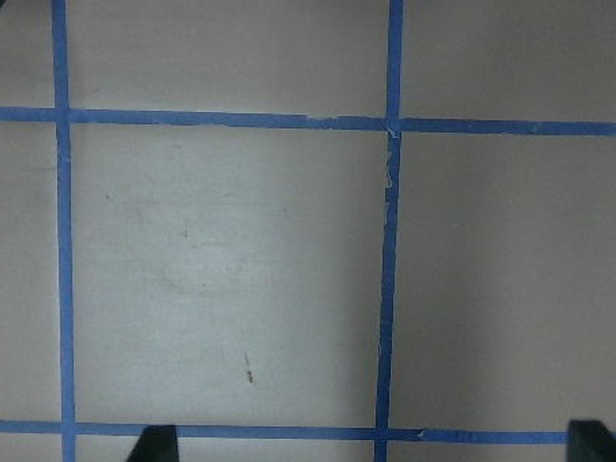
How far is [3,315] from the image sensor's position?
485mm

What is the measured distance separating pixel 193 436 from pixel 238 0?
0.331 metres

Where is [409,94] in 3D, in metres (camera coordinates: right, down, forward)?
(0.073, -0.099, 0.454)

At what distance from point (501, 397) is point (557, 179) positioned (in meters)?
0.173

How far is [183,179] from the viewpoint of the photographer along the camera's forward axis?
0.466m

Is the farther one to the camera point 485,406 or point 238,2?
point 485,406

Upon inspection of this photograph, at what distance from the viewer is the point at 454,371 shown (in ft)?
1.609

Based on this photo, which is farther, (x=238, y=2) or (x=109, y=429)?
(x=109, y=429)

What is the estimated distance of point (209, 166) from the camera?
464mm

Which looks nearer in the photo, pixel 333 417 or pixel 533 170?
pixel 533 170

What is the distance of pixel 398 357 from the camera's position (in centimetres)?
48.9

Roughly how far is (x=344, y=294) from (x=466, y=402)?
0.129 meters

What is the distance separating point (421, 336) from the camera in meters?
0.486

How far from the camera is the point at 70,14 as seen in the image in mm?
446

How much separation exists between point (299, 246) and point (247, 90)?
121mm

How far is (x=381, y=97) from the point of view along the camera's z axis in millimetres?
454

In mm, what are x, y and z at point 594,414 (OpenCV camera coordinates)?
(225, 144, 496)

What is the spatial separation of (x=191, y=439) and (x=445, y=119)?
0.313 m

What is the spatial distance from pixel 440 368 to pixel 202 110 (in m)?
0.265

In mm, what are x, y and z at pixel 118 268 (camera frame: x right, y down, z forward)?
(-142, 28, 478)

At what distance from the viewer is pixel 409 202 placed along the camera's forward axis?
0.468m
